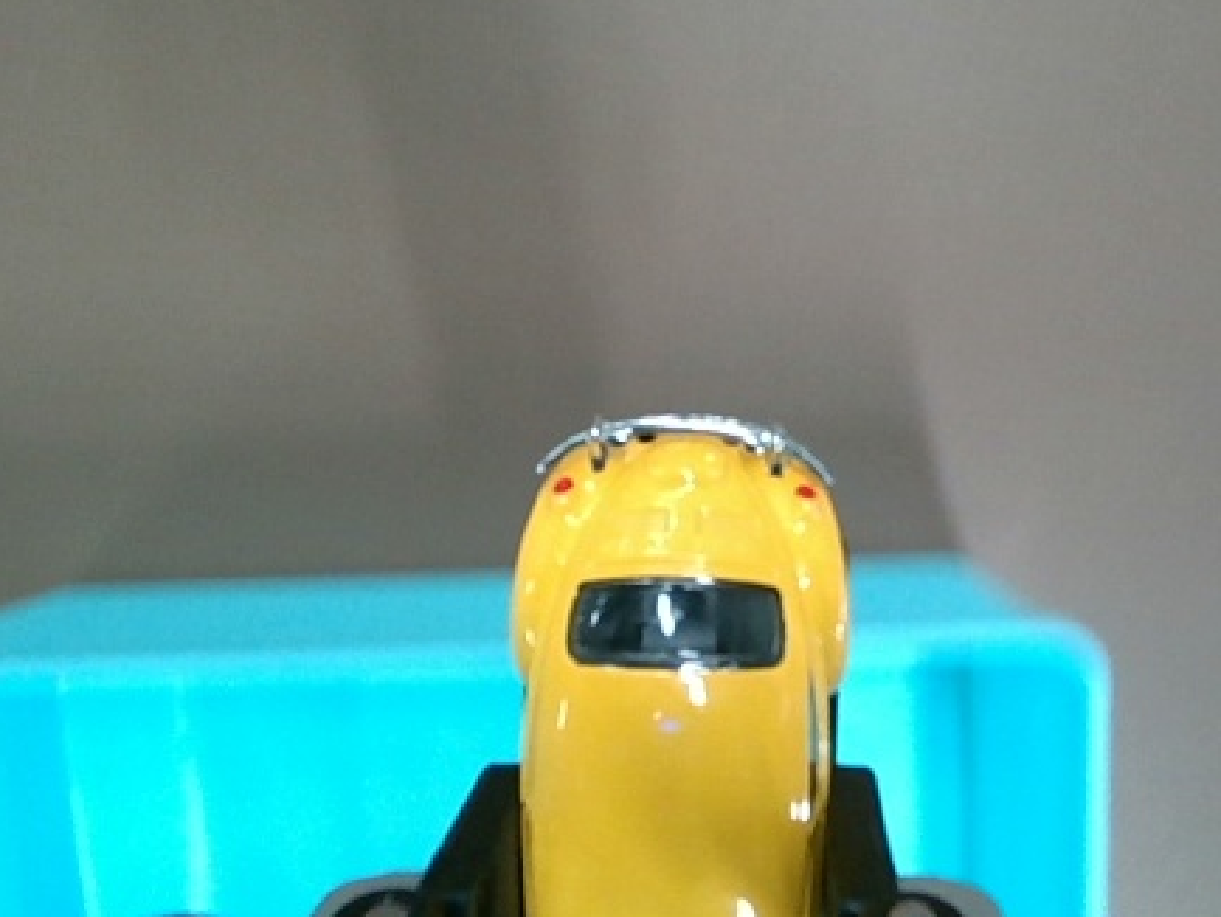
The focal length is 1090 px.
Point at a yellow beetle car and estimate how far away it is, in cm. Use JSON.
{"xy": [682, 558], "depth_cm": 14.2}
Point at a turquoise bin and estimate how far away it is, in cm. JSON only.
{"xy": [94, 760], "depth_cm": 35.6}
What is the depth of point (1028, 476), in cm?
34.8
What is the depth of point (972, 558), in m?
0.352
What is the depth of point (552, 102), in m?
0.329
